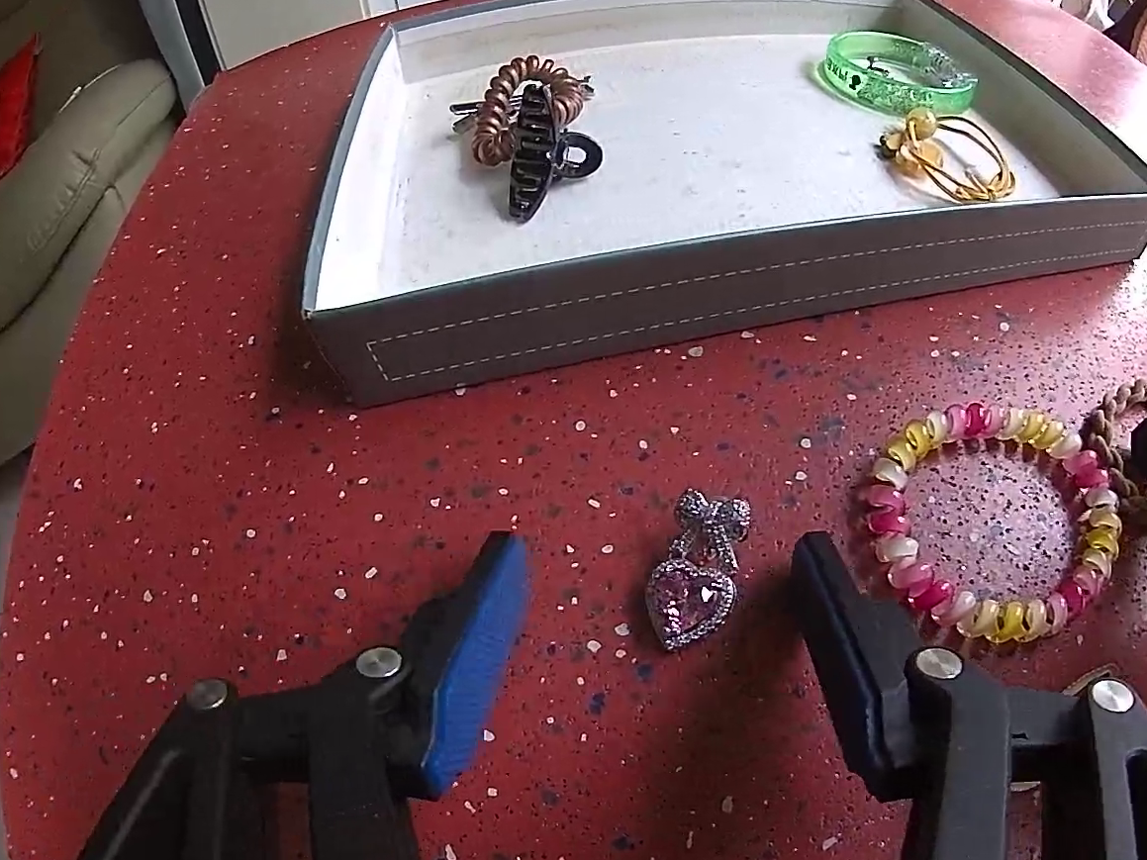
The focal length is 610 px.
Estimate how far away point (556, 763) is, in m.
0.103
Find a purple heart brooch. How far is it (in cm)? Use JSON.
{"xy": [693, 593], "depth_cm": 11.5}
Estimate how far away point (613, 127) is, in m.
0.225
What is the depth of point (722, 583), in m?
0.115
